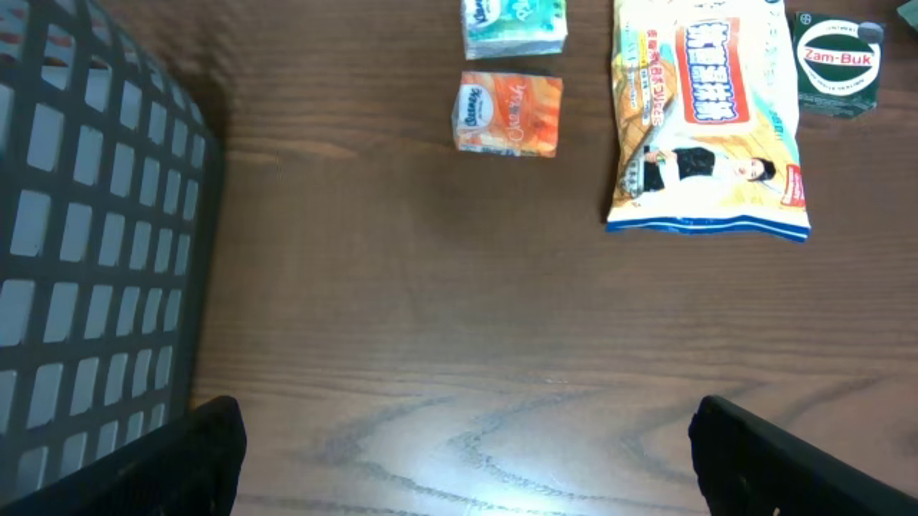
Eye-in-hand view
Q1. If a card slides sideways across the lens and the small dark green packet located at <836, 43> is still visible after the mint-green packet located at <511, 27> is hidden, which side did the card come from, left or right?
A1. Left.

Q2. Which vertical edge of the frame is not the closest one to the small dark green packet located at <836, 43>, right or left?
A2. Left.

